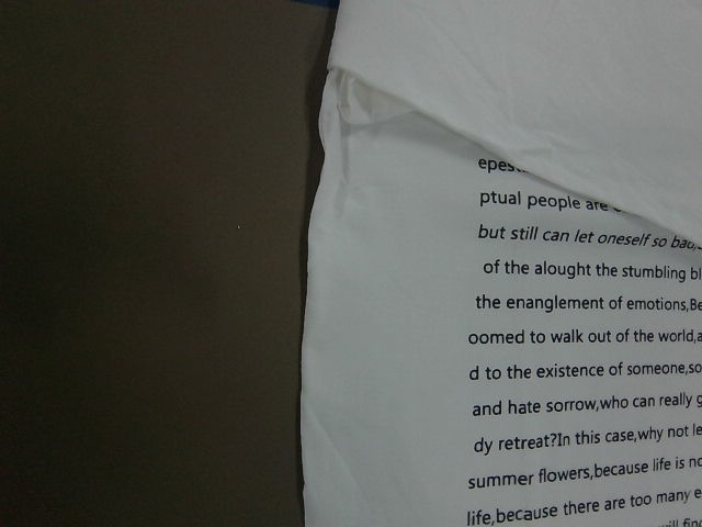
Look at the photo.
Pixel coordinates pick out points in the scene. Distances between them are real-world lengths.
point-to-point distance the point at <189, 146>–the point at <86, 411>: 15.0 centimetres.
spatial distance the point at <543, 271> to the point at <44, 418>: 30.3 centimetres.
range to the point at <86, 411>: 26.4 centimetres.
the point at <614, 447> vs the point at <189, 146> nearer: The point at <189, 146>.
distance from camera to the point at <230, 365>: 28.5 centimetres.
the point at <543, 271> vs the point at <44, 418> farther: The point at <543, 271>.
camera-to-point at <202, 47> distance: 28.3 centimetres.
